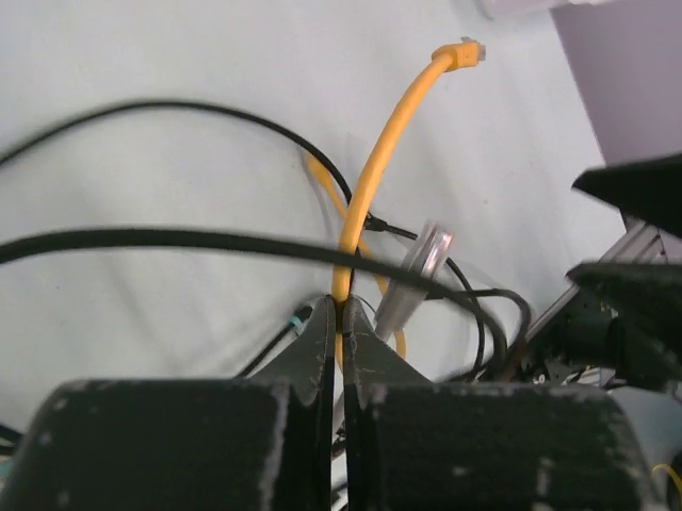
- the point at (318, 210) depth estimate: 370 millimeters
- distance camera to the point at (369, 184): 137 millimeters
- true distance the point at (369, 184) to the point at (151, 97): 248 millimeters
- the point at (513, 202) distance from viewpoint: 506 millimeters
